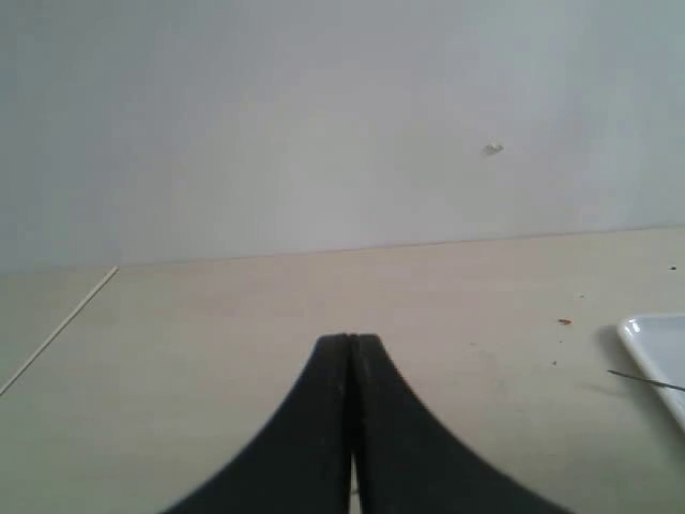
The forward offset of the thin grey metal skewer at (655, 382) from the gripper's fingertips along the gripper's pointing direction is 10 in.
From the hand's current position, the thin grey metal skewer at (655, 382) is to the right.
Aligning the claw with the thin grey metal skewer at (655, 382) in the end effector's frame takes 10 in to the right and 7 in down.
